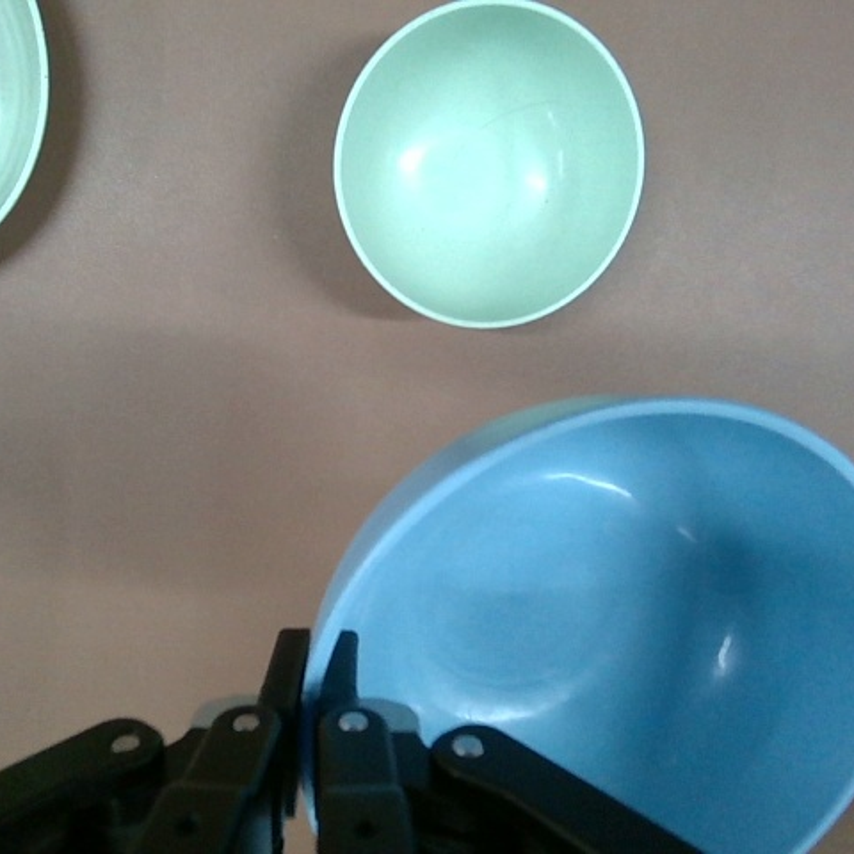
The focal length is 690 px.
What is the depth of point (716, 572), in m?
0.183
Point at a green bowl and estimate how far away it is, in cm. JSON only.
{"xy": [490, 146], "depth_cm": 33.4}
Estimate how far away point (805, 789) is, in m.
0.161
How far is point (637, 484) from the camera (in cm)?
17.9
